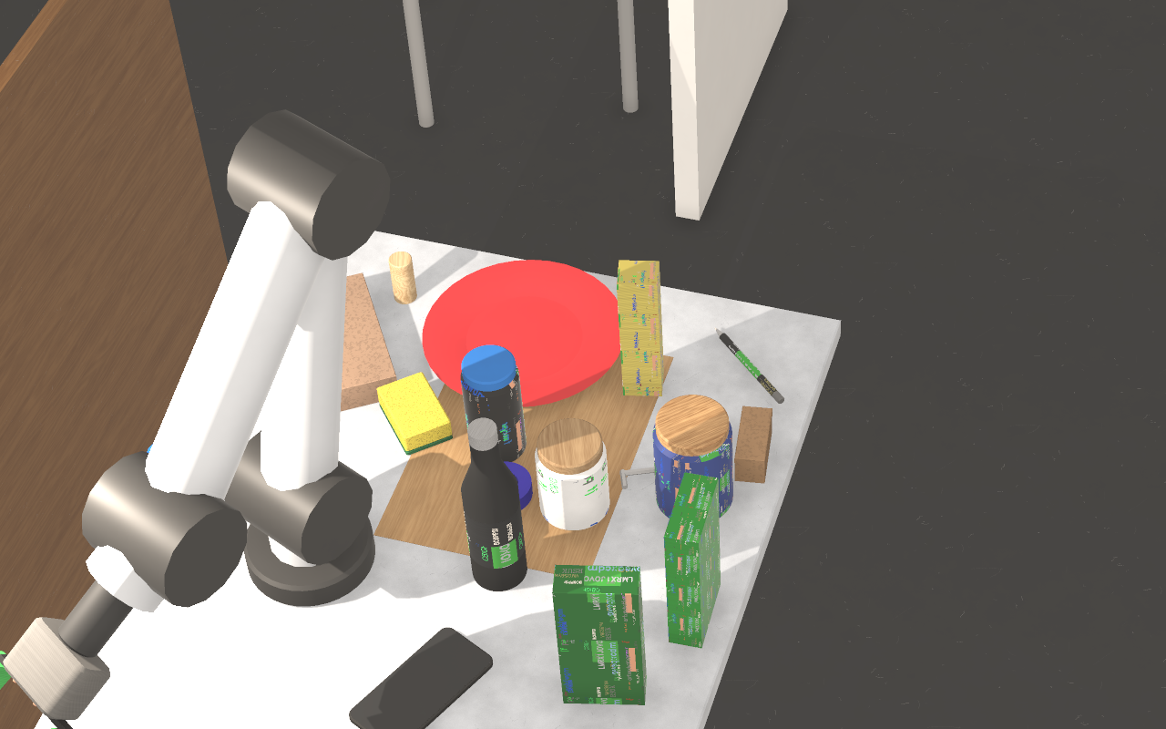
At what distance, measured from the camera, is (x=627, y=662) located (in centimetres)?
247.9

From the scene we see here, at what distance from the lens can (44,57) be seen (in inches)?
103.05

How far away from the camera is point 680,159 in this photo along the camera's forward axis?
4.23m

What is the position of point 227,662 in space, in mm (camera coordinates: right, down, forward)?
(-377, 316, 2598)

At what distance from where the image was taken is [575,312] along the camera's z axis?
2.92 metres

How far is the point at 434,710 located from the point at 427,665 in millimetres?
58

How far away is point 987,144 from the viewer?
14.526 ft

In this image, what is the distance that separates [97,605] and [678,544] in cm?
57.4

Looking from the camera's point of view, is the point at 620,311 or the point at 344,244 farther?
the point at 620,311

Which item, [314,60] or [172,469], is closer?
[172,469]

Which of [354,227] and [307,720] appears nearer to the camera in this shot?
[354,227]

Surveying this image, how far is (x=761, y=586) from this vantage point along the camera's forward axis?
377.0cm

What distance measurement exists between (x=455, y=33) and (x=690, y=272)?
31.62 inches

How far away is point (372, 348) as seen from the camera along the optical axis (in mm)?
2851

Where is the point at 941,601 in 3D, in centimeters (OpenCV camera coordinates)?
(54.6, 36.1, 373.1)

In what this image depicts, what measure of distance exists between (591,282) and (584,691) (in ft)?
1.97

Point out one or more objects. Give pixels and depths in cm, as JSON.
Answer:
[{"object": "phone", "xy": [424, 684], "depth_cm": 255.5}, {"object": "box", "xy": [692, 559], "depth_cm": 247.1}]

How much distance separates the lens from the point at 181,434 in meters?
2.32
